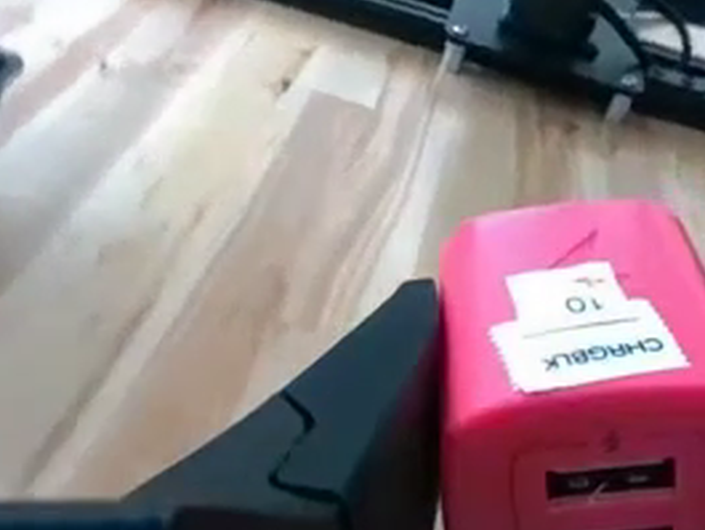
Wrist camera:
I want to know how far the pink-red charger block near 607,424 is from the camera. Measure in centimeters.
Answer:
about 7.6 centimeters
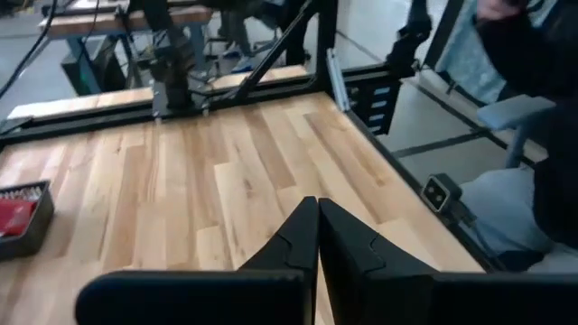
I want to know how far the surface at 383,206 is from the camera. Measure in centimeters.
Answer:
about 47.4 centimeters
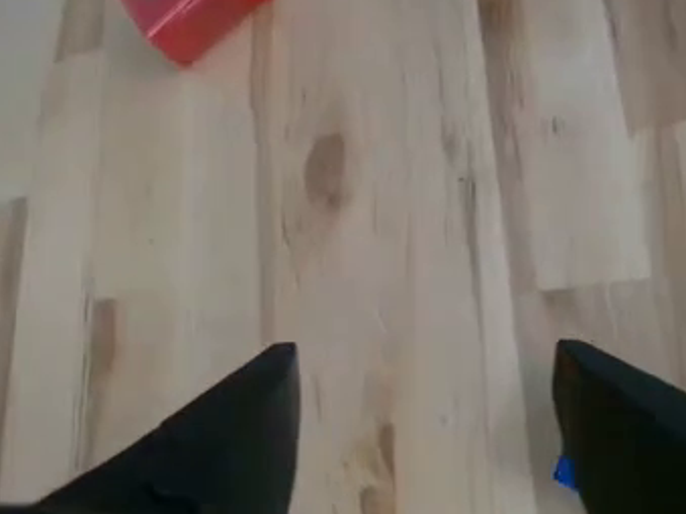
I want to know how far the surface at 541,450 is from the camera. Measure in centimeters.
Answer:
about 19.6 centimeters
